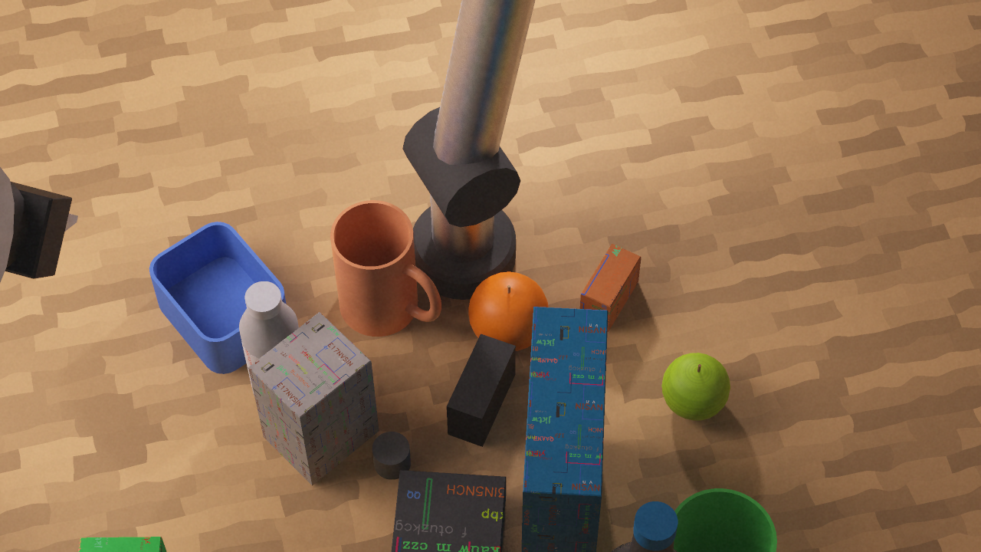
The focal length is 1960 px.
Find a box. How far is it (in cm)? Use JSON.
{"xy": [611, 283], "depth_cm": 176.6}
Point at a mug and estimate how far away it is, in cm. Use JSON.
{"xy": [384, 286], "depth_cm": 171.8}
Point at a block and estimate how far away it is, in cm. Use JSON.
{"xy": [481, 390], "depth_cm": 169.9}
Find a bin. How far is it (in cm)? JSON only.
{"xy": [209, 291], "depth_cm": 181.2}
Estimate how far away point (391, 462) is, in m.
1.689
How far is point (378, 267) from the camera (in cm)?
169.3
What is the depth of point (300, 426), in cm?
161.6
